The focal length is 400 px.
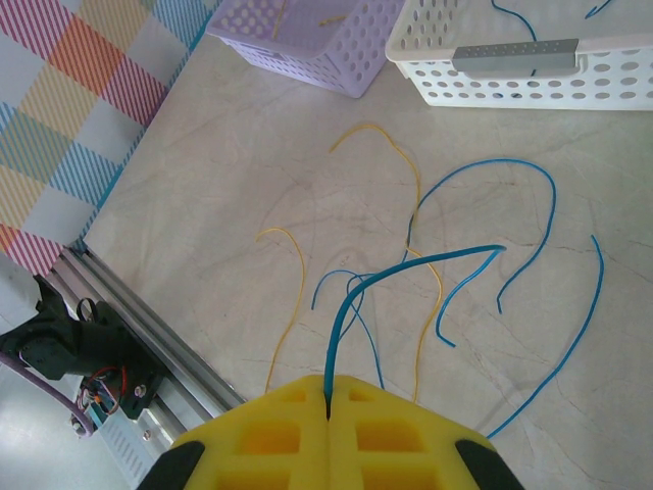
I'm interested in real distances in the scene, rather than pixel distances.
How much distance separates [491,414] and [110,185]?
2.418ft

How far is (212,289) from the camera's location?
1.537 feet

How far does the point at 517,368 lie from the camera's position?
0.273 metres

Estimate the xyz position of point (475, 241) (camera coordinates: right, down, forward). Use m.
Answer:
(0.124, -0.004, 0.320)

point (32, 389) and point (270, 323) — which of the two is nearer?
point (270, 323)

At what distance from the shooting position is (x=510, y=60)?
0.271m

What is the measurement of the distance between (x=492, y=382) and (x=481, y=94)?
230mm

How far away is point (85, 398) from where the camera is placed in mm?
502

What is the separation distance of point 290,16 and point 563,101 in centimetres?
42.3

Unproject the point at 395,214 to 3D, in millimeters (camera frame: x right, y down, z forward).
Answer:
(68, -29, 370)

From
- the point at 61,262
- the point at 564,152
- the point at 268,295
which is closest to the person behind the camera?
the point at 564,152

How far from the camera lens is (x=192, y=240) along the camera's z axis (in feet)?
1.716

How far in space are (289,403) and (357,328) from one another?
0.913 ft

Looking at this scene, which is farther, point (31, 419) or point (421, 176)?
point (31, 419)

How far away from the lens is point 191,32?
0.764m

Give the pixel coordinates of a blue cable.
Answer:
[408,265]

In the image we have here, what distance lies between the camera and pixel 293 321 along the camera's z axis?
0.389m

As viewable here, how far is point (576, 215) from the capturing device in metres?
0.287
